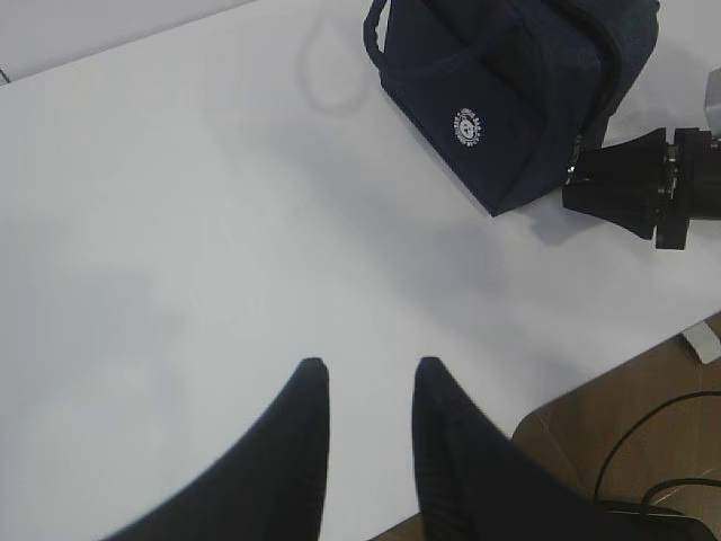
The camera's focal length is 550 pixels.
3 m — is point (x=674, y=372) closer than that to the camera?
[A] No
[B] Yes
B
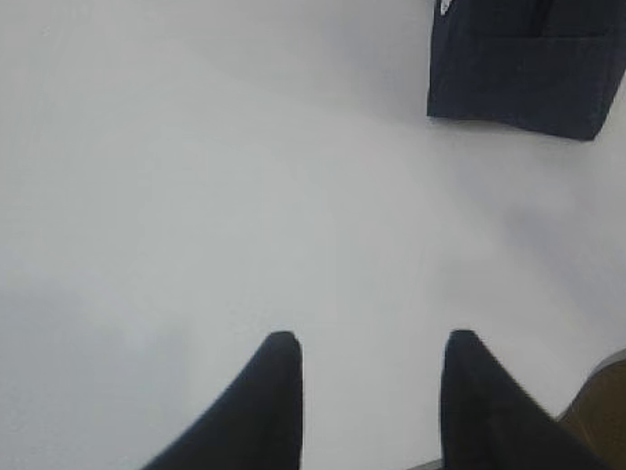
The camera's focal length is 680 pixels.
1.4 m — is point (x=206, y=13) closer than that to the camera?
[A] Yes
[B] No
A
